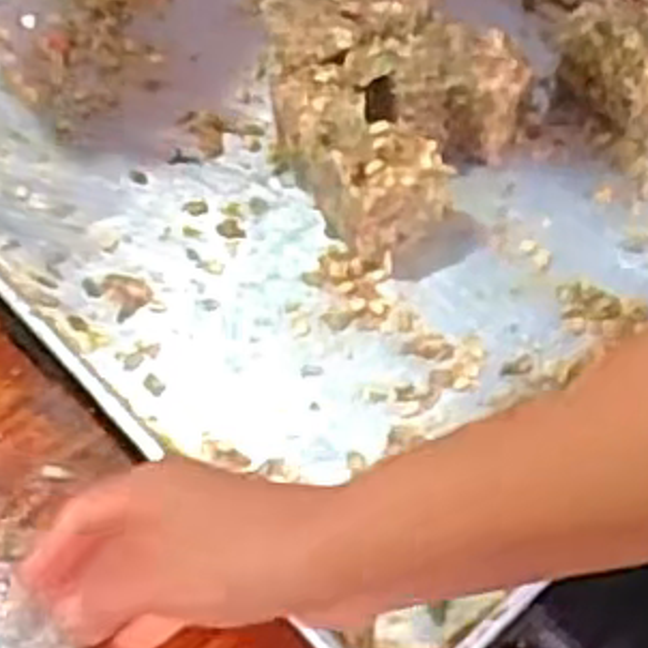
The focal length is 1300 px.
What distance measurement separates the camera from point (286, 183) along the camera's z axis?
0.728 metres

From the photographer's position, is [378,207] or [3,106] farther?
[3,106]

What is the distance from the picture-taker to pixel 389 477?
16.43 inches

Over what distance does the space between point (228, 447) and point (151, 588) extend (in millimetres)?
190

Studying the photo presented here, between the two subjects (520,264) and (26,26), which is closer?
(520,264)

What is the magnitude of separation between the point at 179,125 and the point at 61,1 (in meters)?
0.126

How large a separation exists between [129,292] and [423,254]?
0.519 feet

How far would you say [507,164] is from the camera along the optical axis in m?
0.732

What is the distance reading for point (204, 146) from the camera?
74.5 centimetres

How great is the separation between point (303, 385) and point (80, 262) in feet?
0.466

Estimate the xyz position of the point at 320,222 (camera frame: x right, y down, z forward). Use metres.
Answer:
(-0.002, -0.056, 0.711)

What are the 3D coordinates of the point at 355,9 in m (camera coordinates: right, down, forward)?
(0.017, -0.177, 0.721)

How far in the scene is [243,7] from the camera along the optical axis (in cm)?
78.9

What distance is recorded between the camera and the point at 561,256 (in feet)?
2.269

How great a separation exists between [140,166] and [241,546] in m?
0.350

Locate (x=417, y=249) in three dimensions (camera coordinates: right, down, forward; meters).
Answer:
(0.050, -0.040, 0.699)

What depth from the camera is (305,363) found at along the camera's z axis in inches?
26.13

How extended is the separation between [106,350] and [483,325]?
0.195 m

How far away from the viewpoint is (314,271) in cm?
69.4

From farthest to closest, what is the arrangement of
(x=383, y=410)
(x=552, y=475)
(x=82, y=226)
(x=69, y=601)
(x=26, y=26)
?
(x=26, y=26) > (x=82, y=226) > (x=383, y=410) > (x=69, y=601) > (x=552, y=475)

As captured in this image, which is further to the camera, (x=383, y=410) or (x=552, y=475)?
(x=383, y=410)

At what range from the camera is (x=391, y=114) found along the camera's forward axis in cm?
70.0

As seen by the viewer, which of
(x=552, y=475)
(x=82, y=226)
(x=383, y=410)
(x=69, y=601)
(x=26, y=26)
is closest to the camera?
(x=552, y=475)
